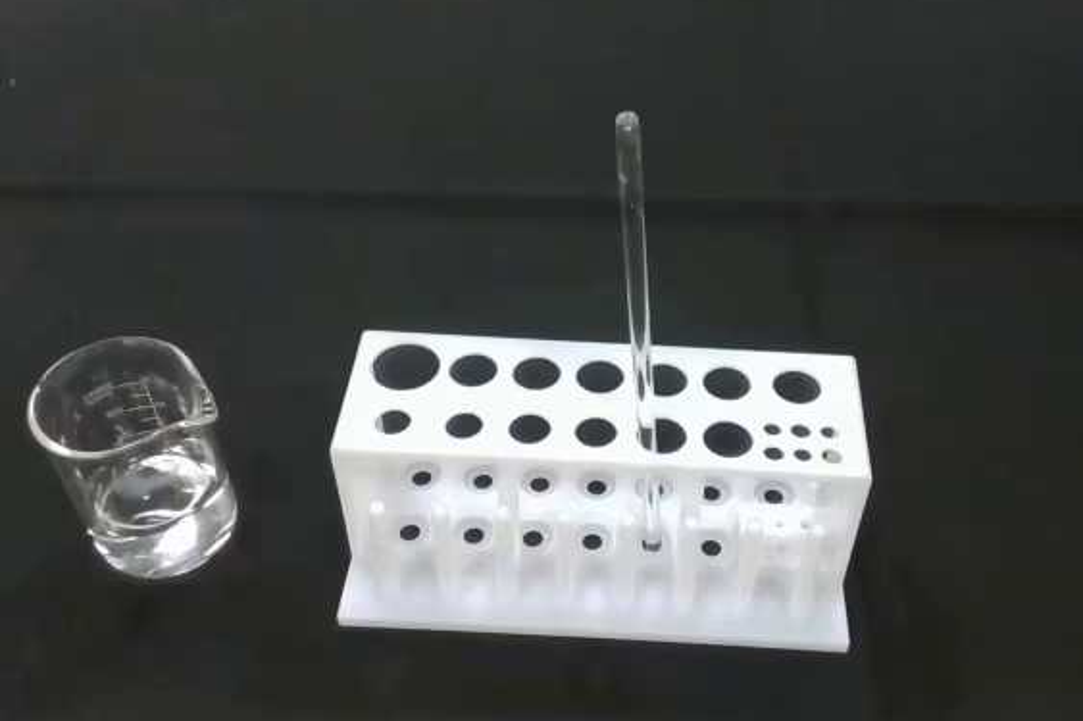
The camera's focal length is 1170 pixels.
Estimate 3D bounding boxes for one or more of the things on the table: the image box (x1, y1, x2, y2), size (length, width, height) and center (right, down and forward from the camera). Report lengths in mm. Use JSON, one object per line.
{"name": "white test tube rack", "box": [331, 333, 871, 652], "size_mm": [226, 97, 90], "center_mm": [28, 60, 537]}
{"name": "clear glass beaker", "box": [27, 336, 237, 579], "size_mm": [65, 64, 97], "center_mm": [-178, 47, 548]}

